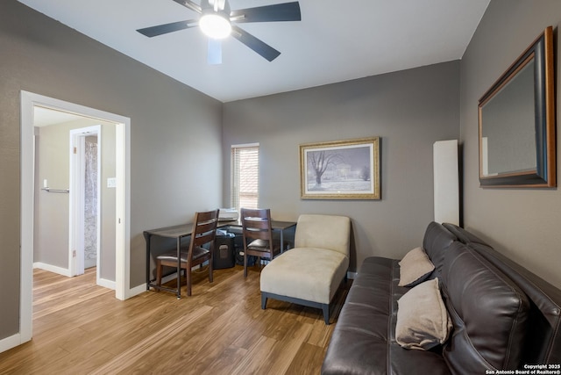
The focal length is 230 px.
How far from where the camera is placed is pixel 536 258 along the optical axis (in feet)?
3.92

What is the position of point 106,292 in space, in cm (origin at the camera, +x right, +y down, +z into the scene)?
(-210, 127, 279)

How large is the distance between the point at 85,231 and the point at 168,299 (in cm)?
206

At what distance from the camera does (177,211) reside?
3291mm

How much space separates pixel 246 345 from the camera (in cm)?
184

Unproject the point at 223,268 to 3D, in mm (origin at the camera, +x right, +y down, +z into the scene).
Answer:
(-886, 1245, 3576)

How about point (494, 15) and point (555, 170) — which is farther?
point (494, 15)

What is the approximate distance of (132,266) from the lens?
270cm

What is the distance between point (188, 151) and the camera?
347 centimetres

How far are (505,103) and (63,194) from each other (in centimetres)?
507

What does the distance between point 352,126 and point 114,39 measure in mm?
2875

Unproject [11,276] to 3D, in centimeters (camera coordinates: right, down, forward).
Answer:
(-211, 70, 182)

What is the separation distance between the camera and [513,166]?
137 centimetres

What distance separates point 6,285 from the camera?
1797 mm

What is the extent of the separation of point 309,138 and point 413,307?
256cm

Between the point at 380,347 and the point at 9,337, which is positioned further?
the point at 9,337

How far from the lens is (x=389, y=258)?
112 inches

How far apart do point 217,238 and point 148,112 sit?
1.98m

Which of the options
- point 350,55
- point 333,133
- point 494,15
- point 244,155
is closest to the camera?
point 494,15

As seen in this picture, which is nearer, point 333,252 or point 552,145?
point 552,145

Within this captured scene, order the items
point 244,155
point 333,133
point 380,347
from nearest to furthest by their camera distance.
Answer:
point 380,347 → point 333,133 → point 244,155

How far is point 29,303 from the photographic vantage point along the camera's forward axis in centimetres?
191

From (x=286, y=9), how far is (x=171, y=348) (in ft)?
8.54
